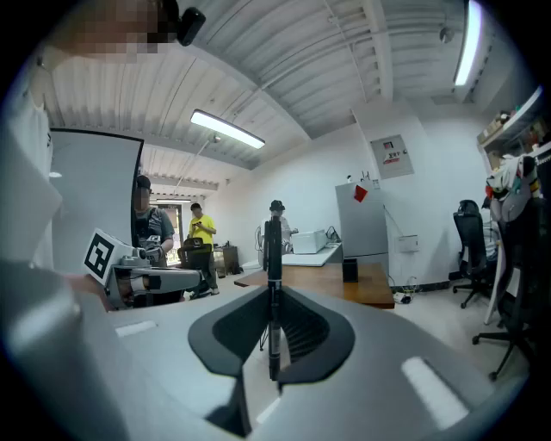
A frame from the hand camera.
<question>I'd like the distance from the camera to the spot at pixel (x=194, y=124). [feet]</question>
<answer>5.2</answer>
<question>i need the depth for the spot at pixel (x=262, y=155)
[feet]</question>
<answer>9.4</answer>
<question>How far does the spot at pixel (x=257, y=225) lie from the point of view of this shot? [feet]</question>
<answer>10.1</answer>
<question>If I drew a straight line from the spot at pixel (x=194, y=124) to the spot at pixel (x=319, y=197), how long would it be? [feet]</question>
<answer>8.0</answer>
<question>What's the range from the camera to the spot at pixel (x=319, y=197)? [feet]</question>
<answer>7.2</answer>
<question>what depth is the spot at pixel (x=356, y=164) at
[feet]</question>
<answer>5.9</answer>
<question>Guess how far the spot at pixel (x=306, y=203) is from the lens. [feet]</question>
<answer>7.7</answer>
